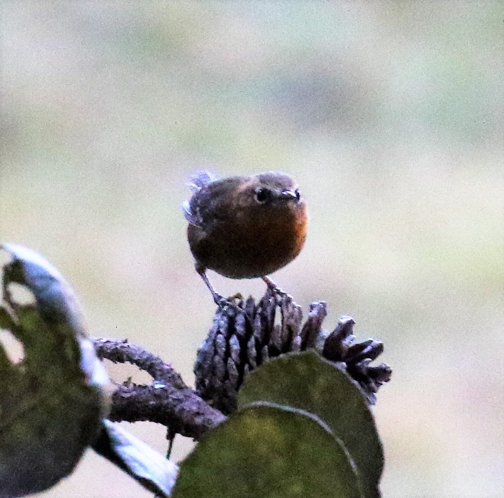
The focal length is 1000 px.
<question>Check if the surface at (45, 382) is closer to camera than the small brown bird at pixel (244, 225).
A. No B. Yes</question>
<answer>B</answer>
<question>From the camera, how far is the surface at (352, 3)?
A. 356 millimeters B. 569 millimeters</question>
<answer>B</answer>
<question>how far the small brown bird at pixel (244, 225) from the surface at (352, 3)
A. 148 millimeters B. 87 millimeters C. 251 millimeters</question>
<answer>A</answer>
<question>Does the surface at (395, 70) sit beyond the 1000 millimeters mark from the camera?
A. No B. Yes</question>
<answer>A</answer>
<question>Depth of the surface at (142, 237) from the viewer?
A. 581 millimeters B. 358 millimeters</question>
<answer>A</answer>
